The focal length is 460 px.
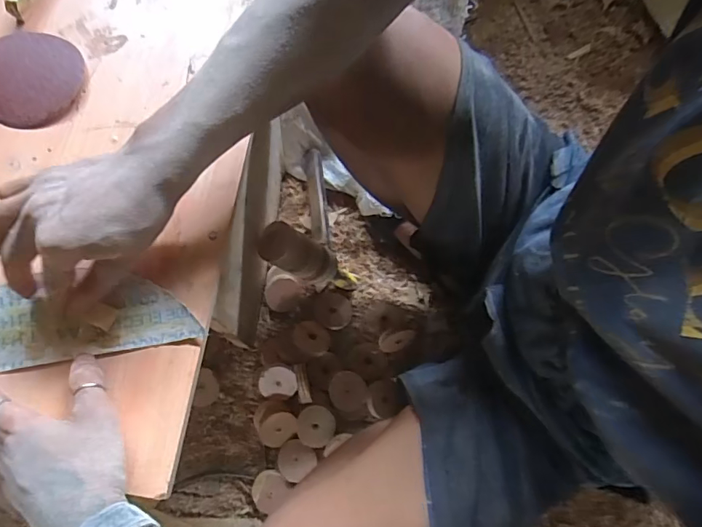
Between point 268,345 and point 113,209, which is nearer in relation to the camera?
point 113,209

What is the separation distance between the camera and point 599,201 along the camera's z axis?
0.999 feet

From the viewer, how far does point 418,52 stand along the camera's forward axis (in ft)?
1.311

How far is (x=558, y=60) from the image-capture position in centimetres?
83.5

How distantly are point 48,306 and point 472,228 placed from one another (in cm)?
37.9

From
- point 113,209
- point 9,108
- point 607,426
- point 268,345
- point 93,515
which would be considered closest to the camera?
point 93,515

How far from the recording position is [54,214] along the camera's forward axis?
0.886 feet

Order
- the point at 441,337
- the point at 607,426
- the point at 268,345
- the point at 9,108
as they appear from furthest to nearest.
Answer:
the point at 441,337 > the point at 268,345 > the point at 9,108 > the point at 607,426

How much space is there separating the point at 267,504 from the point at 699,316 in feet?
1.763

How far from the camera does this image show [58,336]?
330 millimetres

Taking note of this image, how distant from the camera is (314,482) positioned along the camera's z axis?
0.407 meters

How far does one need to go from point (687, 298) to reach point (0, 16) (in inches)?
23.07

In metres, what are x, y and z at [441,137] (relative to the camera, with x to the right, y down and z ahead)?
(0.080, -0.113, 0.421)

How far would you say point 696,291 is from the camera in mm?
249

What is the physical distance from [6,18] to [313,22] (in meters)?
0.334

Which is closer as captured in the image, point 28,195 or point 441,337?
point 28,195

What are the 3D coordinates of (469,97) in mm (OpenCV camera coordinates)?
(101, -144, 412)

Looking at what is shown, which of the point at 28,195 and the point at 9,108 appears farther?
the point at 9,108

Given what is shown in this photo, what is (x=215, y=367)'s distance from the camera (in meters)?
0.627

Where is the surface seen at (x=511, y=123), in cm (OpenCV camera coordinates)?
(14.5, -12.8, 43.6)

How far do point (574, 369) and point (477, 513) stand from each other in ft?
0.474

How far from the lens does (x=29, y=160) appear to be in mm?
370

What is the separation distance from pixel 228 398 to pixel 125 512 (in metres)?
0.374
